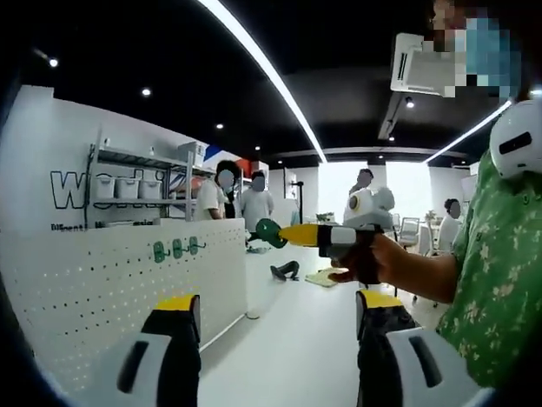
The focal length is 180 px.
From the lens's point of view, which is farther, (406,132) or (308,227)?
(406,132)

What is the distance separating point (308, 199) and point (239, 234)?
5678mm

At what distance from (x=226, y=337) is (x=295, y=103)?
260.5 centimetres

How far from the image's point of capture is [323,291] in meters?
0.792

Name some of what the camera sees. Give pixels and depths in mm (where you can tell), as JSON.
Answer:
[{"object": "white table", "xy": [295, 343], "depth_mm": 428}, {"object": "white wall", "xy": [43, 161]}]

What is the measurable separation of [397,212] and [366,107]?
360.0 centimetres

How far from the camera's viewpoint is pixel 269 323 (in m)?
0.552

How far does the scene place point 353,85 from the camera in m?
2.236

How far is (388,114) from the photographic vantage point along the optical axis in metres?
2.777

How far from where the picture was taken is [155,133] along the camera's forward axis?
2.523 metres

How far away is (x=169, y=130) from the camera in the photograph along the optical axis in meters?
2.802

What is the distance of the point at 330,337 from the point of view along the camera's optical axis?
1.444ft

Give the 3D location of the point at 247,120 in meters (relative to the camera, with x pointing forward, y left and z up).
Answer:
(3.571, 0.507, 1.745)

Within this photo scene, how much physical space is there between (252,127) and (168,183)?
7.316ft

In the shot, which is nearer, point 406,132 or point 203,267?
point 203,267

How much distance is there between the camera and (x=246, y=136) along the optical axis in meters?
4.416

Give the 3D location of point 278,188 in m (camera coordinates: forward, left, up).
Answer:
(6.288, -0.252, 0.521)

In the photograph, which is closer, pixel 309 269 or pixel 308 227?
pixel 308 227
